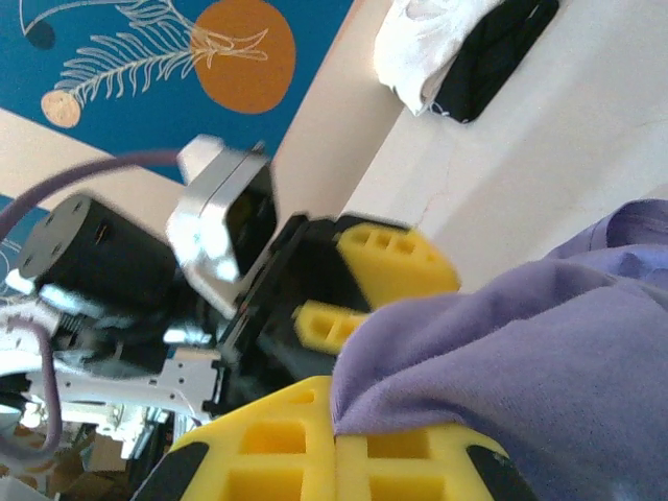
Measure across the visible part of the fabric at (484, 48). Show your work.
Physical size: about 6.1 cm
Edge pixels: (469, 37), (513, 69)
Size in pixels = sqrt((513 - 469)^2 + (69 - 37)^2) = 54 px
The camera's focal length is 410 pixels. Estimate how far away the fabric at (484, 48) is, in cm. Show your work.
Distance = focal length * physical size / size in pixels = 410 * 6.1 / 54 = 46.3 cm
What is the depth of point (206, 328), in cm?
23.1
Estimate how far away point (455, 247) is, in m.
0.437
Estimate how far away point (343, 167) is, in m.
0.741
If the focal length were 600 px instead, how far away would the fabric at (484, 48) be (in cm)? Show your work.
Distance = focal length * physical size / size in pixels = 600 * 6.1 / 54 = 67.8 cm
